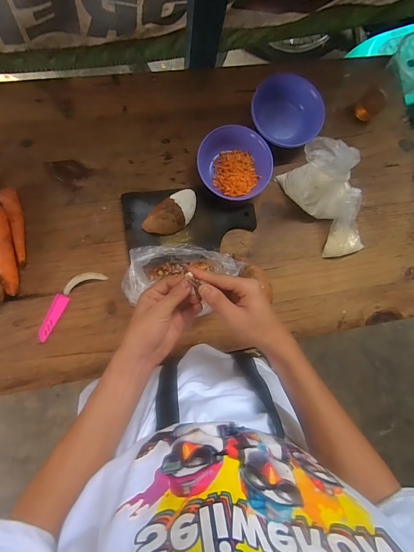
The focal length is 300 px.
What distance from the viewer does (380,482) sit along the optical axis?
0.335 metres

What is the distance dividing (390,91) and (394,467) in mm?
1989

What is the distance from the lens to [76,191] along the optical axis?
1.985 feet

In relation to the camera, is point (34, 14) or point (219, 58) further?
point (219, 58)

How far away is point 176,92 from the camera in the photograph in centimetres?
66.0

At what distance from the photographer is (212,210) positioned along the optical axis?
0.625 metres

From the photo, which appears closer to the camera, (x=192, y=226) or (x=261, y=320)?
(x=261, y=320)

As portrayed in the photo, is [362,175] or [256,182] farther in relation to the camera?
[362,175]

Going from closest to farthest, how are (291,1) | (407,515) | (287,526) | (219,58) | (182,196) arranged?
(287,526) → (407,515) → (182,196) → (291,1) → (219,58)

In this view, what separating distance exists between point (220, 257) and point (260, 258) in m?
0.145

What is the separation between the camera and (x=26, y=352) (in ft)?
1.845

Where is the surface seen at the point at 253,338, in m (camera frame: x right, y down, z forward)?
(0.058, 0.076, 0.369)

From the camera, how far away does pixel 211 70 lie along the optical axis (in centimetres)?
67.2

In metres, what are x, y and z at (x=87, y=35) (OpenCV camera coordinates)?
(-0.311, -0.623, 0.781)

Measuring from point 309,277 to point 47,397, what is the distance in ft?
4.214

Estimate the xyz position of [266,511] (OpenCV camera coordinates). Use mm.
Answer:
(43, 169, 216)

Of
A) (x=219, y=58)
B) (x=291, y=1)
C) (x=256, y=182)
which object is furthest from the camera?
(x=219, y=58)

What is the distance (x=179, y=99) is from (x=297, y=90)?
252mm

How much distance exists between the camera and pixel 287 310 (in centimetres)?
64.0

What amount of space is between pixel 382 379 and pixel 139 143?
1.788 metres

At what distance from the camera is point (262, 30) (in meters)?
0.892

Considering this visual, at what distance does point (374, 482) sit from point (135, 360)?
30.3 centimetres

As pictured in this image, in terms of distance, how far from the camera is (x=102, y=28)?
0.763 m
